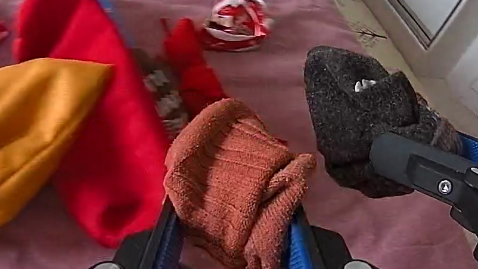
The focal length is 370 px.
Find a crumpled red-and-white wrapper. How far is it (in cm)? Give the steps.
Position in the image: (238, 17)
Endpoints: (209, 16), (270, 23)
Span in the image = √((270 - 209)² + (23 - 16)²) = 61 px
Physical span ≈ 6.4 cm
Depth = focal length · physical span / span in the image = 370 · 6.4 / 61 = 38.8 cm
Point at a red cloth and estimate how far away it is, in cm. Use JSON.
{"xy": [105, 96], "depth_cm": 20.2}
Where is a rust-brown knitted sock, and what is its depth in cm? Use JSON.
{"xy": [239, 177], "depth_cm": 10.7}
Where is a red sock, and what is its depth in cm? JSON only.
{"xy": [192, 61], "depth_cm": 29.7}
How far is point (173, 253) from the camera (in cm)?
10.0
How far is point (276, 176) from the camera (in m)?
0.107
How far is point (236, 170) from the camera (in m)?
0.110
